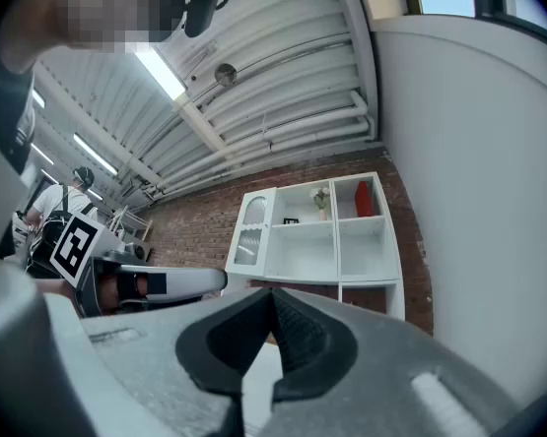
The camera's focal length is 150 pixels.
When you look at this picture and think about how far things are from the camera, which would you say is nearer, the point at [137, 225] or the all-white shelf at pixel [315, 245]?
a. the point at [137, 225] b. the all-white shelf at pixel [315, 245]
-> b
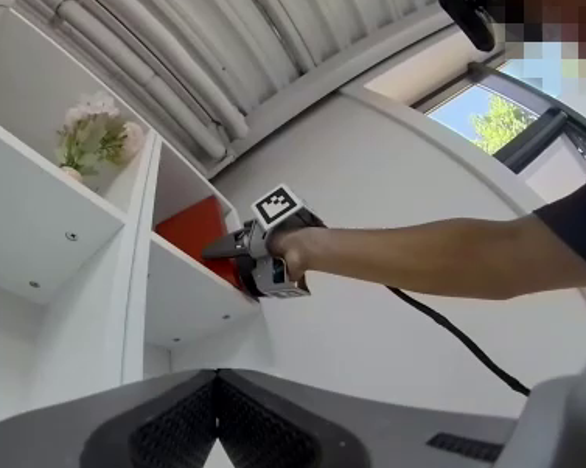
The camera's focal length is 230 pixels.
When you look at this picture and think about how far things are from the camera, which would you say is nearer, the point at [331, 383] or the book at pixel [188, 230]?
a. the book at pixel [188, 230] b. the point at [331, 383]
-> a
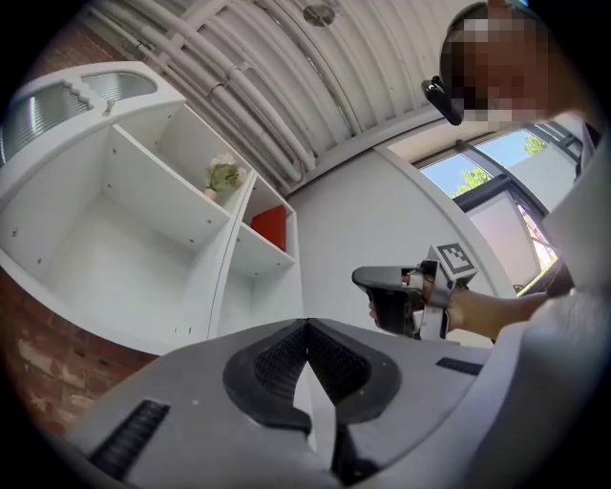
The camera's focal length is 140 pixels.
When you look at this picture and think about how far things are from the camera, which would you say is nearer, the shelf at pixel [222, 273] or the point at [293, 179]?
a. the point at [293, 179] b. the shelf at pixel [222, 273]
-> b
